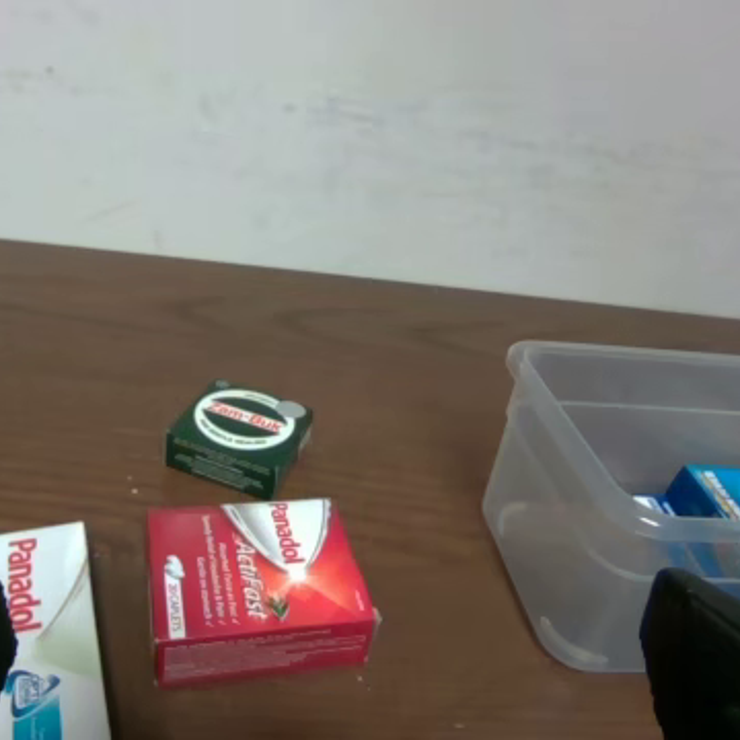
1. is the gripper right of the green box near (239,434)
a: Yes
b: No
a
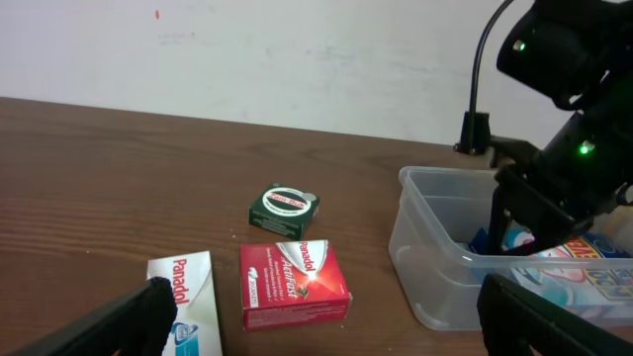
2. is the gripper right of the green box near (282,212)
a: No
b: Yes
b
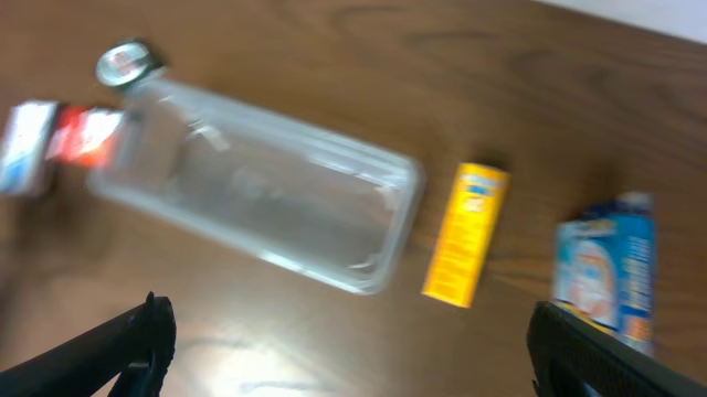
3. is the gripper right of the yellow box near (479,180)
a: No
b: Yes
a
